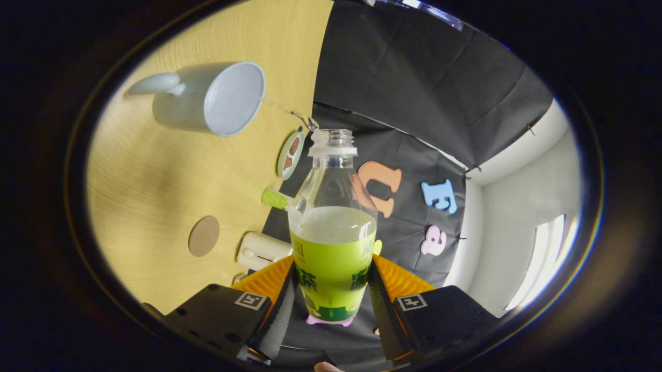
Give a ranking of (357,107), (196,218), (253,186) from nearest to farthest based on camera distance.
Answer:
(196,218)
(253,186)
(357,107)

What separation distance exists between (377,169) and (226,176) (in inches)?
31.59

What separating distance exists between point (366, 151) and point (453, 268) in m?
1.272

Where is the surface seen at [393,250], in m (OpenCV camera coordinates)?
(0.334, 0.405, 0.857)

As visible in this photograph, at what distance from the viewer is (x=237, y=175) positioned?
0.347m

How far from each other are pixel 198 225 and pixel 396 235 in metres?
0.924

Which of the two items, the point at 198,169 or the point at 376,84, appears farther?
the point at 376,84

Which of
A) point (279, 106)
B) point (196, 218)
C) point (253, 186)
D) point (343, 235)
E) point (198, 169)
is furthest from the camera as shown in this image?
point (253, 186)

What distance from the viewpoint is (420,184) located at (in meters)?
1.001

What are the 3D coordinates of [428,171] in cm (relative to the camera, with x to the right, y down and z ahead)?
(66.0, -14.9, 104.9)

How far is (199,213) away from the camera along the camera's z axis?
22.5cm

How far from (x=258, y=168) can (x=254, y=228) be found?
319 mm

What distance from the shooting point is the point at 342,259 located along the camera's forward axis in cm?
8.8

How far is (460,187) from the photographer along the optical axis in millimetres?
1113

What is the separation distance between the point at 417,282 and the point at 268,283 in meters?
0.094

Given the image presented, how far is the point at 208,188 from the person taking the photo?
9.37 inches

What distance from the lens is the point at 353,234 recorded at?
87 millimetres

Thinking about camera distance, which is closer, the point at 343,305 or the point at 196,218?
the point at 343,305

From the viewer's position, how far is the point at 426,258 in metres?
0.895

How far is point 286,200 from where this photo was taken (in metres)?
0.514

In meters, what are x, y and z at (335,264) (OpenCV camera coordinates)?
(0.000, 0.050, 0.088)

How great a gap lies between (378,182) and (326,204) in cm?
86.7
